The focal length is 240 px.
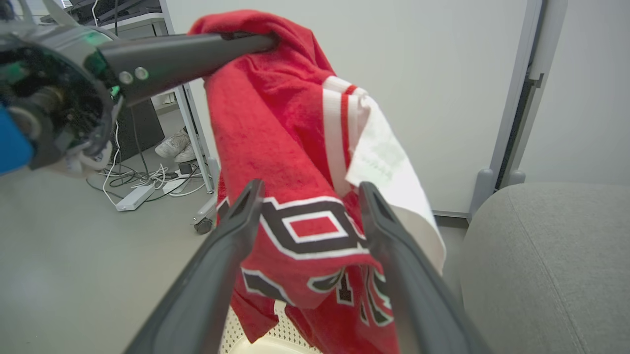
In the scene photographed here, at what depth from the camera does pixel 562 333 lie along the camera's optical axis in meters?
0.221

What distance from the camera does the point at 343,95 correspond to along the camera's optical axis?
0.105m

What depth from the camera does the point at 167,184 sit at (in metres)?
1.290

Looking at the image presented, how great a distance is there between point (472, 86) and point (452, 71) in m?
0.065

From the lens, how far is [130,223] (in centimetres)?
102.6

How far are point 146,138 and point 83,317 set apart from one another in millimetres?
1578

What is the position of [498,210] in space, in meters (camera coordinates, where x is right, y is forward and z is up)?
(0.330, 0.413, -0.061)

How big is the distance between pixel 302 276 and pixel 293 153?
2.08 inches

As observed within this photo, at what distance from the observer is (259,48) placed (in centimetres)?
11.4

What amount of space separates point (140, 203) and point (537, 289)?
56.19 inches

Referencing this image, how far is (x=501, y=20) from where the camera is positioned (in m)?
0.513

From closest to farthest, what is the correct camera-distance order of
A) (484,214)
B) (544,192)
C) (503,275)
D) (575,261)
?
(575,261) → (503,275) → (544,192) → (484,214)

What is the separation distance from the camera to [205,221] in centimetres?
91.7

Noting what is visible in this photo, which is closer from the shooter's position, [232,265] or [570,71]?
[232,265]

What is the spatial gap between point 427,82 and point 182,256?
94.2 centimetres

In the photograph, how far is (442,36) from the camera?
0.562 metres

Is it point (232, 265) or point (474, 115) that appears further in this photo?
point (474, 115)

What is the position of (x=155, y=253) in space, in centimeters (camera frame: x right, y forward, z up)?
(-56.6, 85.3, -27.9)

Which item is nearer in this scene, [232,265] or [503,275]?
[232,265]

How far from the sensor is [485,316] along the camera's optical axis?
1.156ft

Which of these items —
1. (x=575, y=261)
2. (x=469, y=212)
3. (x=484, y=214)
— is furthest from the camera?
(x=469, y=212)

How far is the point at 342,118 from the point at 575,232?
0.401 m

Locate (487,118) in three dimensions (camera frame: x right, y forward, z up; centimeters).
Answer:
(46.1, 61.8, 15.4)
